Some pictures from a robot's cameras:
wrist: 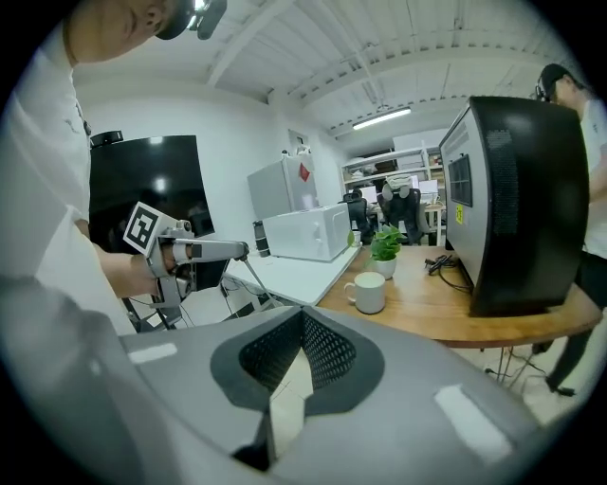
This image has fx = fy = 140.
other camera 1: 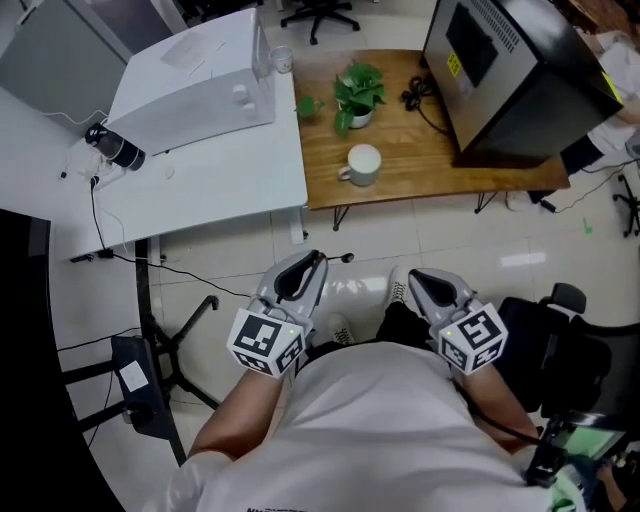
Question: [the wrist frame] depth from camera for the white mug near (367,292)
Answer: 0.34 m

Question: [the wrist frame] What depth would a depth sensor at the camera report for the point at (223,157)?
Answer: 1.17 m

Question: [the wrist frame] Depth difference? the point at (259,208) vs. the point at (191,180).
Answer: 0.71 m

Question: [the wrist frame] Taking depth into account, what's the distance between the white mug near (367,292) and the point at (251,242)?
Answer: 1.34 m

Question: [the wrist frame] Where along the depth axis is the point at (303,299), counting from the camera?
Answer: 0.45 m

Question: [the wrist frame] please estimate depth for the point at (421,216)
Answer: 1.39 m

